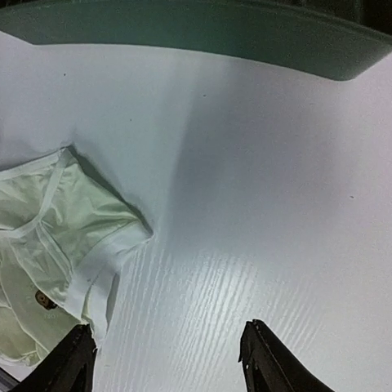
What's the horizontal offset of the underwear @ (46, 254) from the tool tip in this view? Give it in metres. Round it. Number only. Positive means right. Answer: -0.10
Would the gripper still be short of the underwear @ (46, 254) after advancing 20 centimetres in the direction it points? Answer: nope
